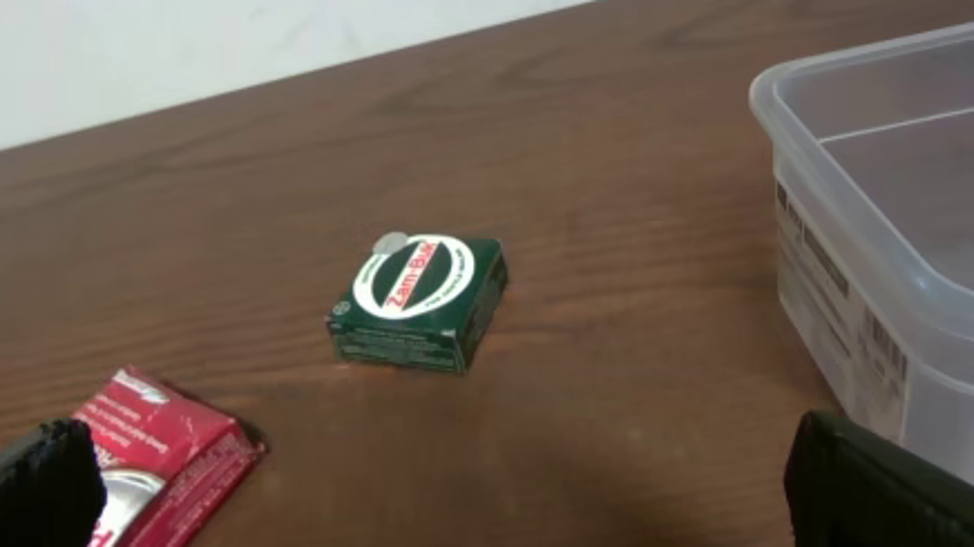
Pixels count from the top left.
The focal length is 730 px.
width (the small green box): 0.07 metres
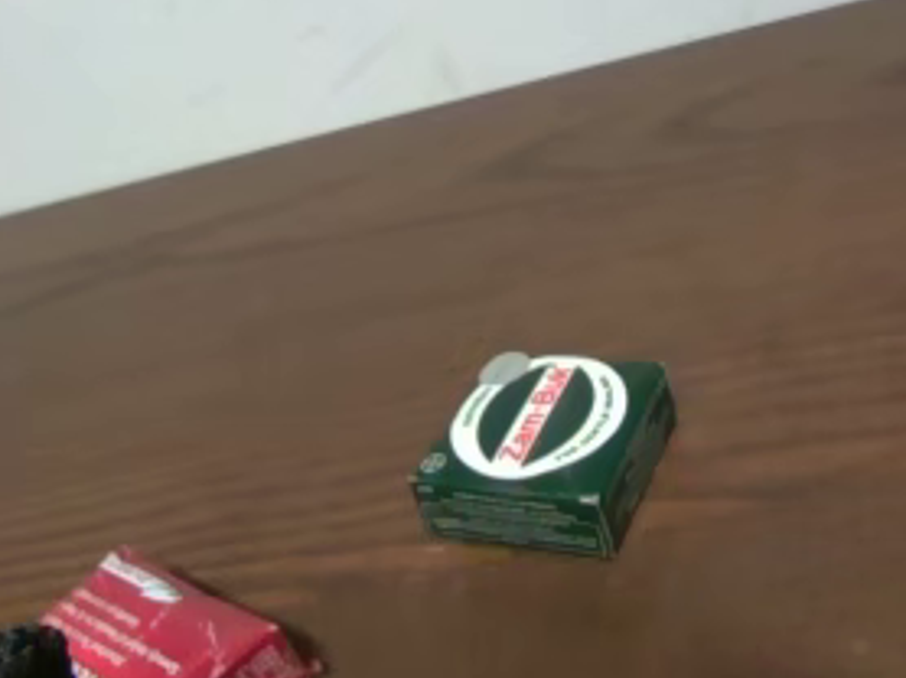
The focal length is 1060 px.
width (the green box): 0.07 metres
